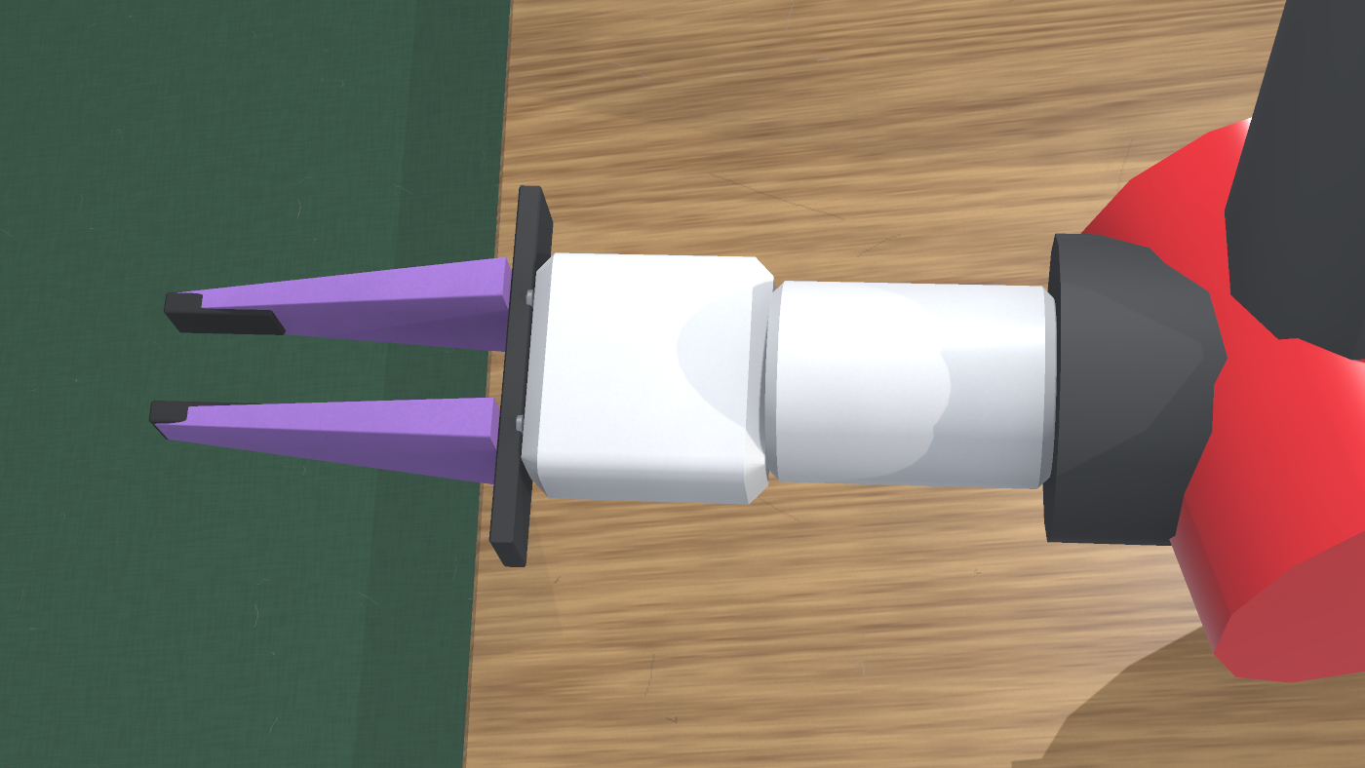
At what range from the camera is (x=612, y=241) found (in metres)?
0.856

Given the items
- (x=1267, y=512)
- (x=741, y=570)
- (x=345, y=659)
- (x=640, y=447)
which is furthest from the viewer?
(x=345, y=659)

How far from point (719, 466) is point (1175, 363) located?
0.114 metres

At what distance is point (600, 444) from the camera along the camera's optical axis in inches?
23.51

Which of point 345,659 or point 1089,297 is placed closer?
point 1089,297

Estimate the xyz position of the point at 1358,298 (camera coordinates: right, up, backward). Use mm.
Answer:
(153, 19, -542)

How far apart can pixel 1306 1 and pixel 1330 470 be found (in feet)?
0.346

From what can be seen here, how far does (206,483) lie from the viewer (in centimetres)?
174.1

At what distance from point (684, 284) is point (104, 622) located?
1.192 m

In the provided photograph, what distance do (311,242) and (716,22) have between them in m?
0.972

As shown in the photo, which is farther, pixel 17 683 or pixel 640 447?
pixel 17 683

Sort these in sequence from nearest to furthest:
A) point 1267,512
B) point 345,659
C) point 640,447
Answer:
point 1267,512 → point 640,447 → point 345,659

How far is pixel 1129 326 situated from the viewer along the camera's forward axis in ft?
1.871

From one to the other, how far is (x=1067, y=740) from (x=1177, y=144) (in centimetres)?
21.4

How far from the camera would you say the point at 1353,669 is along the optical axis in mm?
614

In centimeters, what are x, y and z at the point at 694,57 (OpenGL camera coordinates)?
(0.4, 12.1, -88.2)

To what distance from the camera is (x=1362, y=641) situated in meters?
0.597

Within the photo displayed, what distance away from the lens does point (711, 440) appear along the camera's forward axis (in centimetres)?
59.5

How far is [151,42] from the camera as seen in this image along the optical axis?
1936 millimetres

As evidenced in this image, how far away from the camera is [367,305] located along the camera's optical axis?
0.617 m

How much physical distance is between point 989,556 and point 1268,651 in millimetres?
189

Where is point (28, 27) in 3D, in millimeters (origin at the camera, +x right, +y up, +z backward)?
(-539, 294, -1974)

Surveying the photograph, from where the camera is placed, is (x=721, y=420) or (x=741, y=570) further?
(x=741, y=570)
